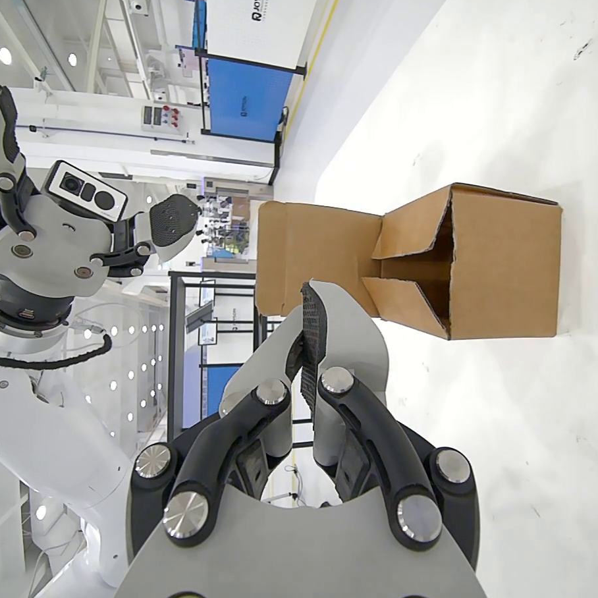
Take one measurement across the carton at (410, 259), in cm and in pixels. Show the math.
True size: about 20.0 cm
Endpoints: (257, 254), (559, 264)
Apparent size = sqrt((559 - 257)^2 + (264 - 254)^2) = 302 px
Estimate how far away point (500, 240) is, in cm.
17.4
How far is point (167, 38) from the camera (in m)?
3.93
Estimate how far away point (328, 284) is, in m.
0.12
